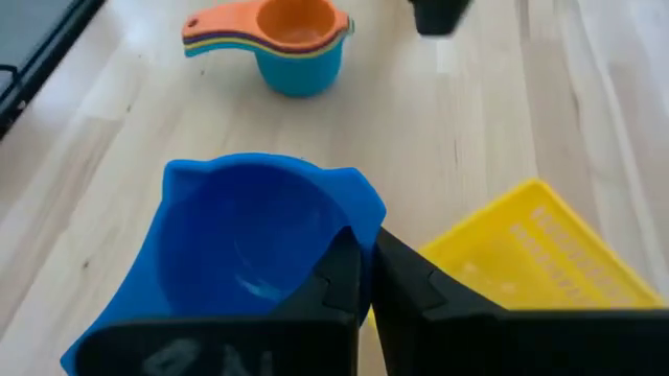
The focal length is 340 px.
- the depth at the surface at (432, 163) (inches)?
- 11.9 inches
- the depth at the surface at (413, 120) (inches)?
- 12.7 inches
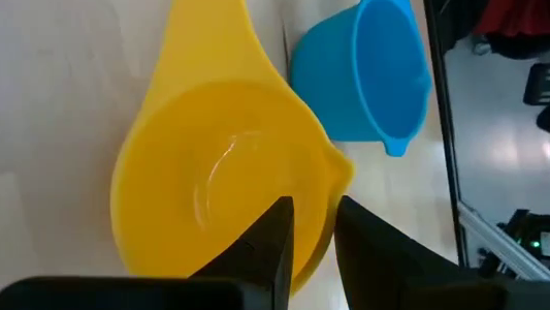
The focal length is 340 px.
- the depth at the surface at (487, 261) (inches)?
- 14.9 inches
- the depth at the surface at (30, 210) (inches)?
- 4.7 inches
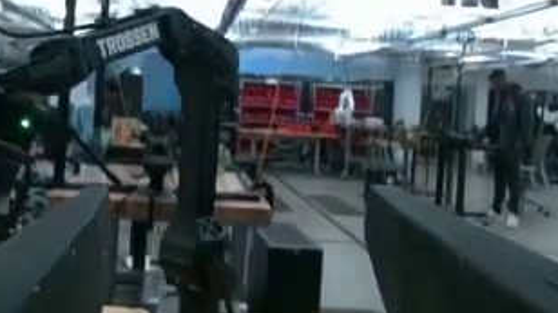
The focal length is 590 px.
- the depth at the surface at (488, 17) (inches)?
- 226.8 inches
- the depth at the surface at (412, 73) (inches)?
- 233.5 inches
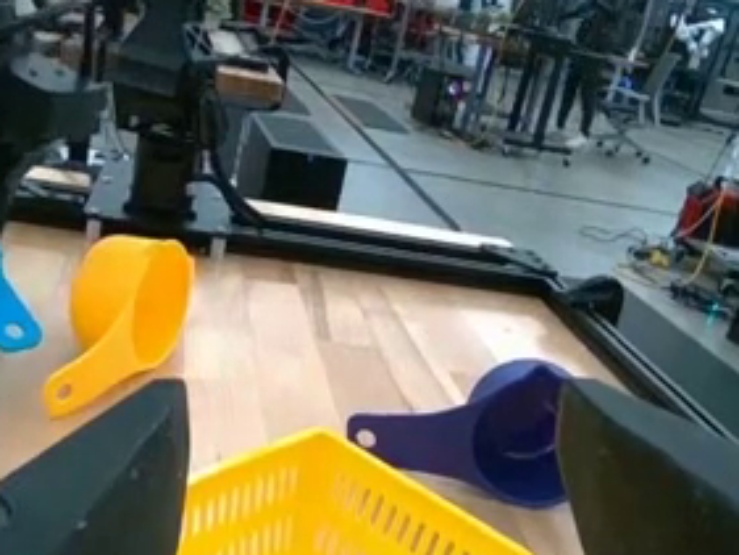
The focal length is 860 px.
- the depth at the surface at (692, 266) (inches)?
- 156.9 inches
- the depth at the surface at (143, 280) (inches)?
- 19.0 inches
